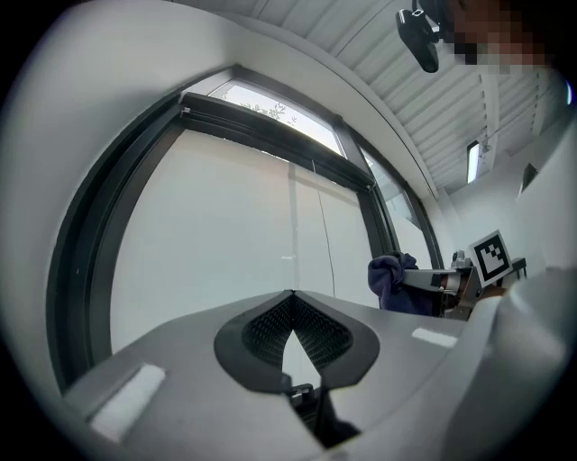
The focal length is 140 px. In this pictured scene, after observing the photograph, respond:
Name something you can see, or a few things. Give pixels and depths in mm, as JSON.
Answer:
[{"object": "cloth", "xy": [397, 284], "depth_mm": 176}]

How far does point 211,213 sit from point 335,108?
134.9cm

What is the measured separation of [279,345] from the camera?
0.085 m

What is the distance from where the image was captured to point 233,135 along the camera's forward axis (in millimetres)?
355

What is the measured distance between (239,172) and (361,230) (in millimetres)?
536

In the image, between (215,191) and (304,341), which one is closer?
(304,341)

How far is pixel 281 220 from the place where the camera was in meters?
0.381

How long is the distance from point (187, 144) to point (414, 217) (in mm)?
2499

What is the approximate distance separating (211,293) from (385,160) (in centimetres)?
207.5

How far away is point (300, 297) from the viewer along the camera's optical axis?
0.310 feet

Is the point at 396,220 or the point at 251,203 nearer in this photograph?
the point at 251,203

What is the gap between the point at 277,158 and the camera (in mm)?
478

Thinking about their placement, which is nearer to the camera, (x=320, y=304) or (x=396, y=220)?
(x=320, y=304)

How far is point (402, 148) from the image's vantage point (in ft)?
4.151

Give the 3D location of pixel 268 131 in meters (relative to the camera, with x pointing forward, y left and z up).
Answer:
(0.371, 0.070, 0.304)

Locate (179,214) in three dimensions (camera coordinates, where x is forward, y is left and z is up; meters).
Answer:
(0.252, 0.245, 0.029)

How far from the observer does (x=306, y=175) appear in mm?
525

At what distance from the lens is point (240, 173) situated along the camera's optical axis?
1.219 feet
